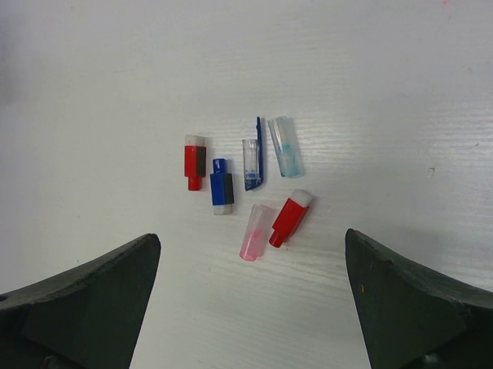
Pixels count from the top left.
- Suppose you drive the end effector forward by 2 cm. Would you still come up short of the pink cap at (261, 215)?
- Yes.
- Check whether the end effector's approach axis comes within 3 cm of the pink cap at (261, 215).
- No.
